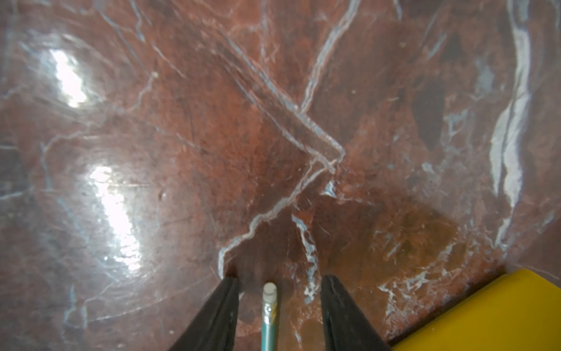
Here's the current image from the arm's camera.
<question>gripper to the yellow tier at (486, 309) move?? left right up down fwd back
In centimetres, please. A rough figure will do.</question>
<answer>right 12 / down 3 / forward 1</answer>
